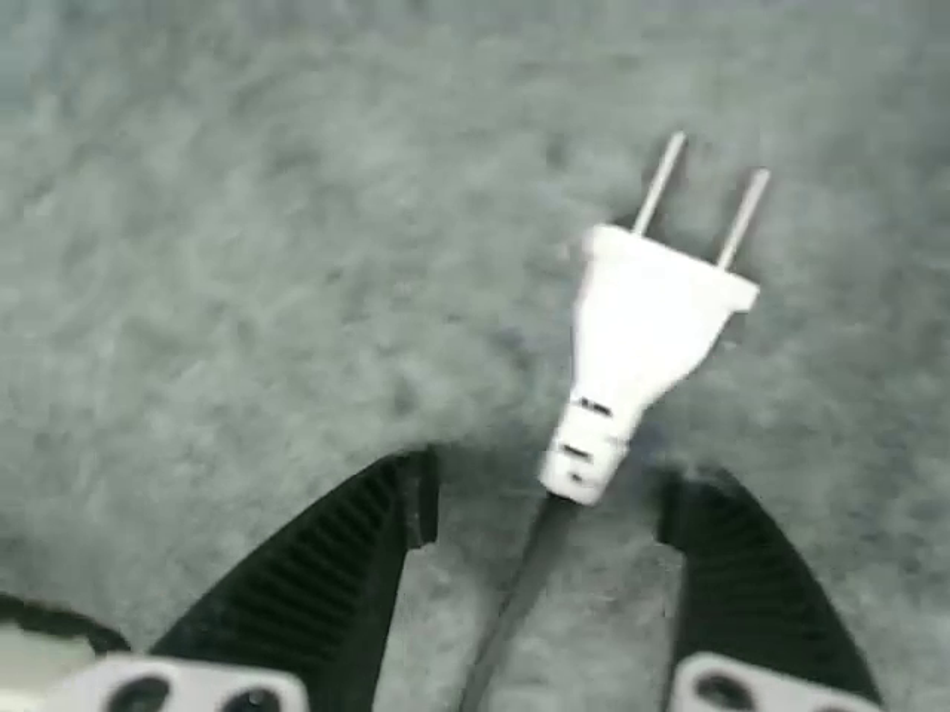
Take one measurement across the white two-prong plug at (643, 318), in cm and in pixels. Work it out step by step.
Actual span ~ 2.5 cm
Endpoints: (583, 271), (700, 364)
Span in pixels = sqrt((700 - 583)**2 + (364 - 271)**2) = 149 px
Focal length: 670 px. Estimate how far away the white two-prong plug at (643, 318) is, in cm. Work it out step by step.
Depth = focal length * actual span / span in pixels = 670 * 2.5 / 149 = 11.2 cm
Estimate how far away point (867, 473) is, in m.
0.120
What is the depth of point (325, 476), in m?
0.123
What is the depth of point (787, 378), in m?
0.111
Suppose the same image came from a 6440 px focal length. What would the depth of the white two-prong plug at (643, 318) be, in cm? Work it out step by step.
Depth = focal length * actual span / span in pixels = 6440 * 2.5 / 149 = 108.1 cm
